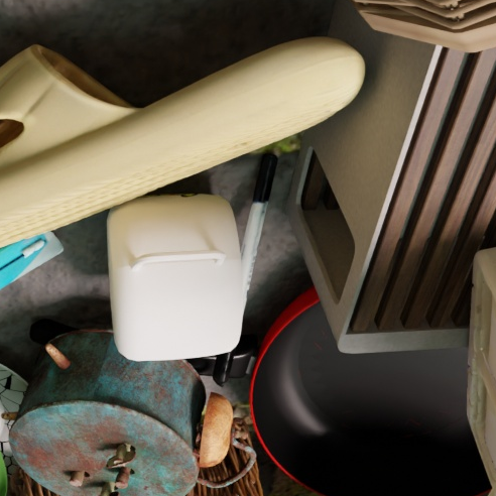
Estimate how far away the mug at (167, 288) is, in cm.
51.8
